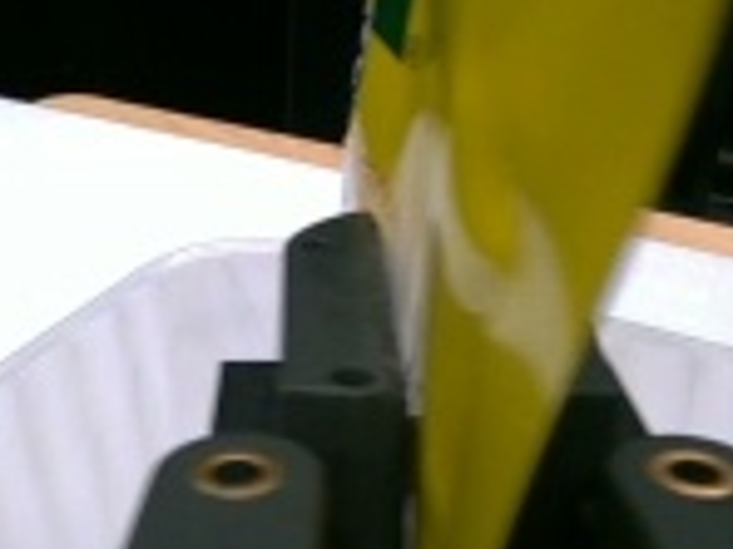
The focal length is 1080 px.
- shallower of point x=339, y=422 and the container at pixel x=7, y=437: point x=339, y=422
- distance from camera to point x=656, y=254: 430 mm
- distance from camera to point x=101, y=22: 1506 mm
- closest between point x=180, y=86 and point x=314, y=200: point x=314, y=200
